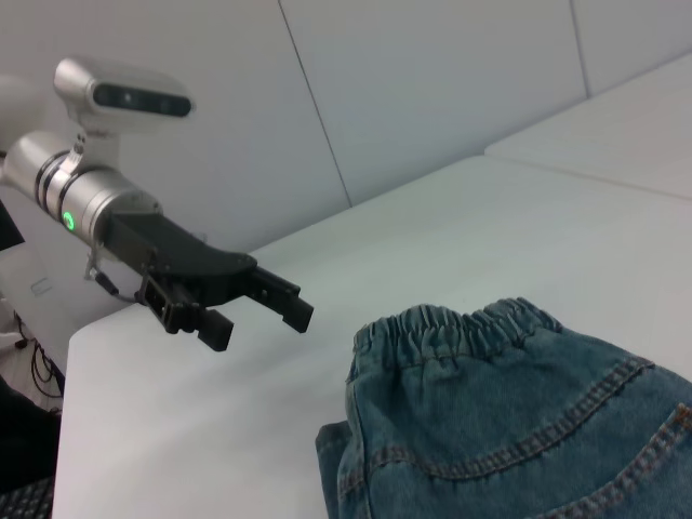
I need to know: is the surface at (222, 184) nearer the camera than the surface at (625, 367) is?
no
What is the depth value of the surface at (600, 105)?
95.6 centimeters
Estimate how far from the lens the surface at (621, 235) is.
57.6 centimeters
Using depth, how far is the surface at (222, 184) from the surface at (659, 374)?
65.0 centimeters
i need the depth for the surface at (401, 189)
91.3 centimeters
